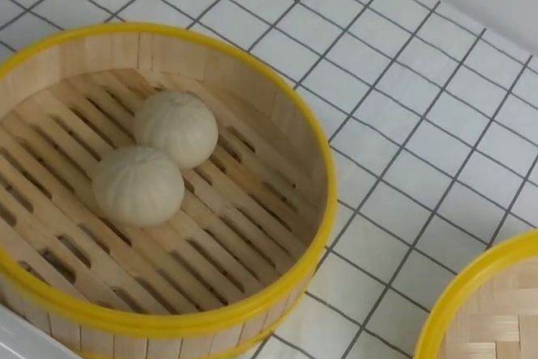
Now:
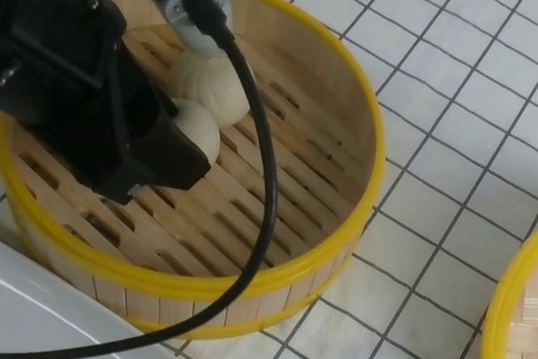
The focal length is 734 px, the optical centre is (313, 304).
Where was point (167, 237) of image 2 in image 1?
[123, 274]
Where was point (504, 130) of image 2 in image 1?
[451, 176]
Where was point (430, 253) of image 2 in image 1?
[380, 292]
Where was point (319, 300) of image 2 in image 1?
[272, 337]
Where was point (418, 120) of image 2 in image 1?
[370, 165]
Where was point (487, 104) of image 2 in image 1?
[435, 151]
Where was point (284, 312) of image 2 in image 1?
[237, 348]
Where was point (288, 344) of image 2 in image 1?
out of view
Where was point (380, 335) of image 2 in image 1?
out of view
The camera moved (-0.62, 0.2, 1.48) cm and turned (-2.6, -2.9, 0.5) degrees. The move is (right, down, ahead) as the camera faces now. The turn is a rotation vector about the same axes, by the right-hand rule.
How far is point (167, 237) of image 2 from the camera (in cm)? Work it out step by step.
Match in image 1: (123, 274)
Lens distortion: small
With the camera's turn undone = (123, 274) rotated by (2.6, 2.9, -0.5) degrees = (161, 243)
Disparity in x = 161 - 167 = -6 px, too small to triangulate
Depth: about 42.7 cm
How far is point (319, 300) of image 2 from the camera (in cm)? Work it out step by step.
Match in image 1: (272, 337)
Lens distortion: small
With the camera's turn undone = (272, 337) rotated by (2.6, 2.9, -0.5) degrees = (309, 304)
Disparity in x = 309 - 319 = -10 px
Pixels from centre = 309 - 313 = -4 px
Depth = (focal length * move right - pixels from centre * move ahead) / disparity = (734 * (-0.62) - (-4) * 1.48) / (-10) = (-455.08 - (-5.92)) / (-10) = -449.16 / (-10) = 44.9 cm
